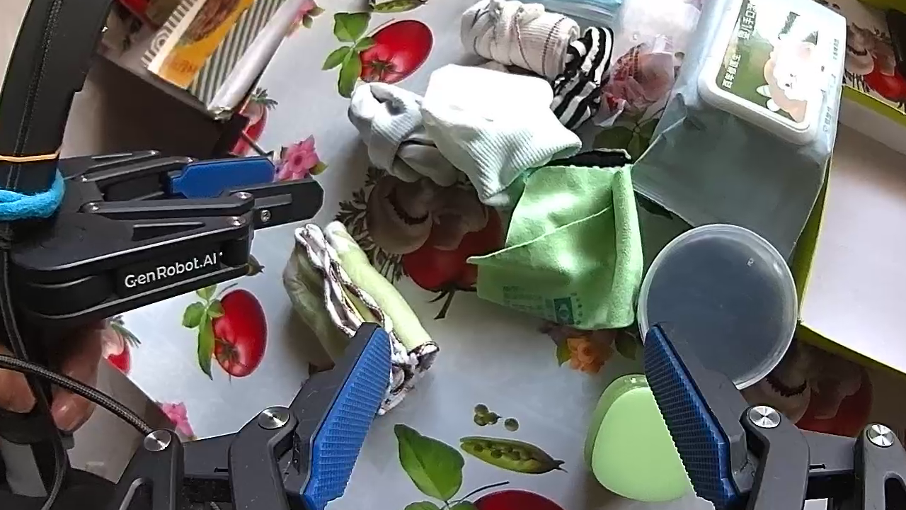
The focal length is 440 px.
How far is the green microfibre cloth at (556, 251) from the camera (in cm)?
23.0
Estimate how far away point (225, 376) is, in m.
0.267
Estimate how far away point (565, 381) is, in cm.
22.1
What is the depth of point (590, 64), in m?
0.232
